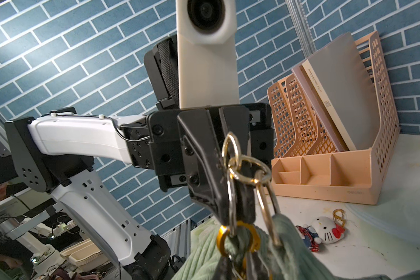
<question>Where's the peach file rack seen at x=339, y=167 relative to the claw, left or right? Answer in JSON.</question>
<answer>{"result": "right"}</answer>
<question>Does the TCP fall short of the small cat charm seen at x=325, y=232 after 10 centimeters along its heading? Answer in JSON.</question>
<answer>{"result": true}</answer>
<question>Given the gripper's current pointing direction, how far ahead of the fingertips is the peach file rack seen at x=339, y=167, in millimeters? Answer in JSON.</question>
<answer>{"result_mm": 326}</answer>
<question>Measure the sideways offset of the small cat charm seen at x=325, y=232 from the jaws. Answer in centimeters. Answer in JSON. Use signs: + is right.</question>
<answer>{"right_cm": 17.4}</answer>
